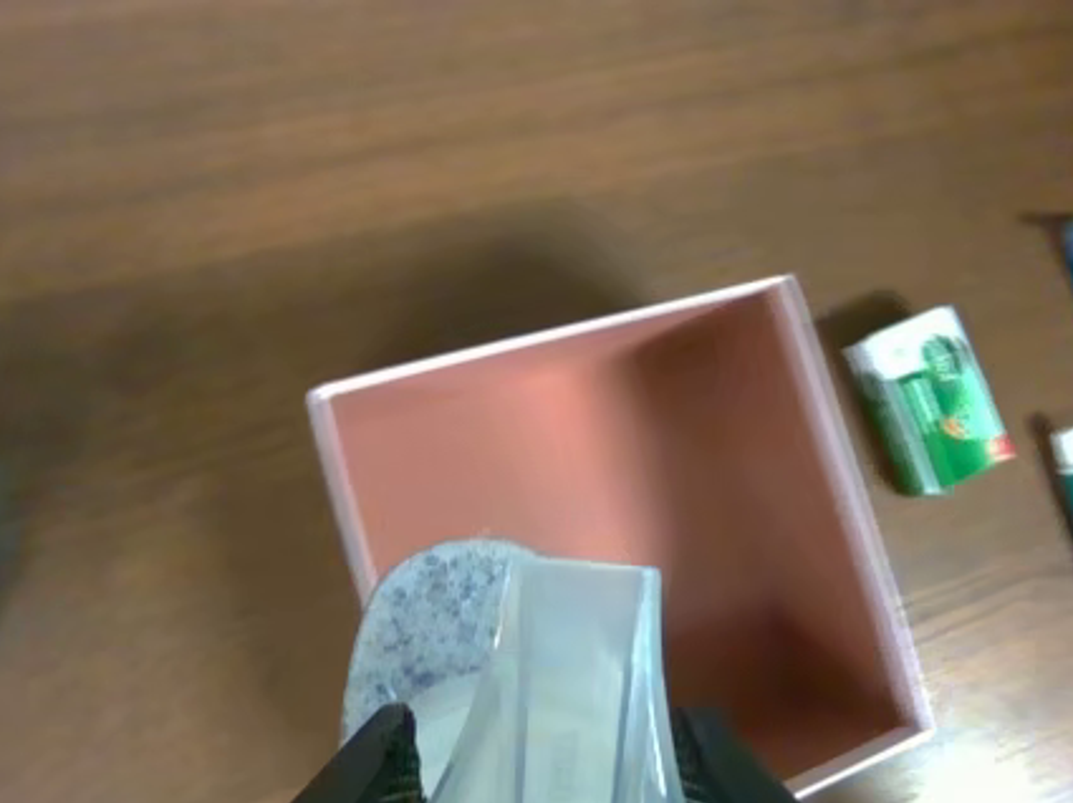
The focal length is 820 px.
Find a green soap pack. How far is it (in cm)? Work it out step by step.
Position in the image: (917, 369)
Opposite edges: (897, 323), (962, 479)
Size in pixels = √((962 − 897)² + (479 − 323)²) = 169 px
True size ≈ 8.6 cm
Depth = focal length × true size / size in pixels = 820 × 8.6 / 169 = 41.7 cm
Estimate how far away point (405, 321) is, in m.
0.383
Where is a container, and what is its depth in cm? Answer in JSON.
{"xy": [627, 438], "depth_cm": 40.5}
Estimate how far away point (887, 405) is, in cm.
42.1
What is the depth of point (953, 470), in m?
0.415
